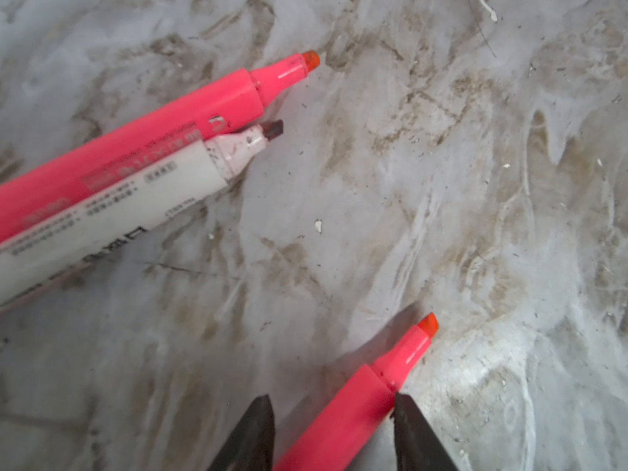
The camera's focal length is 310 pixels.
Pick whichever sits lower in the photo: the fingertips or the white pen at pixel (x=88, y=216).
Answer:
the fingertips
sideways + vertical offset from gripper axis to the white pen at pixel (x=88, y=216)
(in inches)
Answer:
left: 2.7; up: 2.1
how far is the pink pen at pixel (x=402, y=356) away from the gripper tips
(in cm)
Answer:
2.8
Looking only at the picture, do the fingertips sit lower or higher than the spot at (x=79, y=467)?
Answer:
higher
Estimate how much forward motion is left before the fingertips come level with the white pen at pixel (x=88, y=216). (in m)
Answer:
0.021
